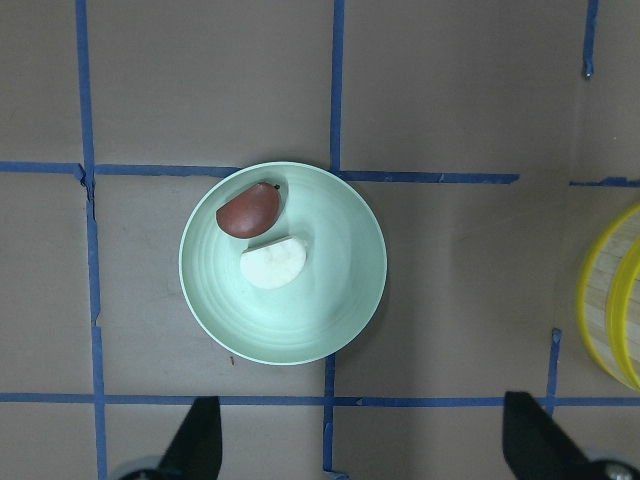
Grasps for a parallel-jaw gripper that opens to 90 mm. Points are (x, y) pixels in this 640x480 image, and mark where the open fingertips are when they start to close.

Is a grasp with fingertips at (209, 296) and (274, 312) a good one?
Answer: No

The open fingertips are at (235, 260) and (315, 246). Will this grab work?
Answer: Yes

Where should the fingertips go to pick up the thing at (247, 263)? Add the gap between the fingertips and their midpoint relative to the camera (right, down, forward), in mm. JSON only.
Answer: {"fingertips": [[267, 230], [286, 288]], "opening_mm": 61, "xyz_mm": [-45, 18, 459]}

